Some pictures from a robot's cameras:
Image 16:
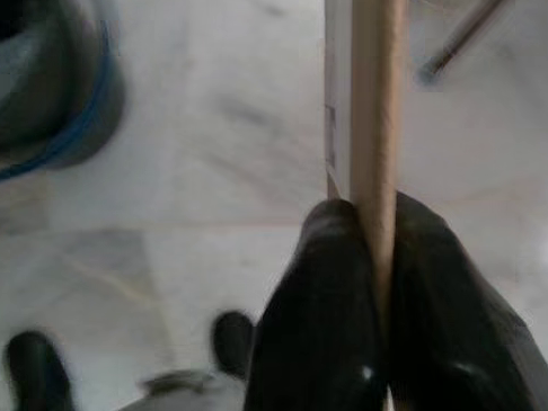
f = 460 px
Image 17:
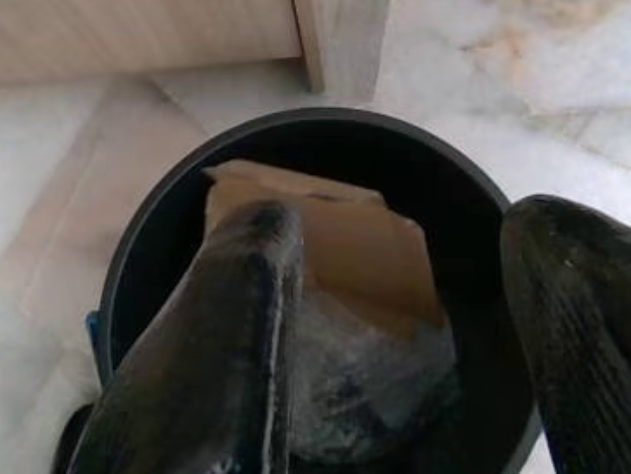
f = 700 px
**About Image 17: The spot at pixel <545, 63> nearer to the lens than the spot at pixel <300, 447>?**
no

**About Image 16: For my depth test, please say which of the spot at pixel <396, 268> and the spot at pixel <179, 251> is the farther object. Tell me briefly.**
The spot at pixel <179, 251> lies farther out.

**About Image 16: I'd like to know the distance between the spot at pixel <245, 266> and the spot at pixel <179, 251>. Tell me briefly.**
9.4 centimeters

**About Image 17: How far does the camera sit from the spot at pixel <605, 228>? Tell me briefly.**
The depth is 8.0 centimeters.

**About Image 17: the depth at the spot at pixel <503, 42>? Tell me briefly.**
Its depth is about 75.2 centimeters.

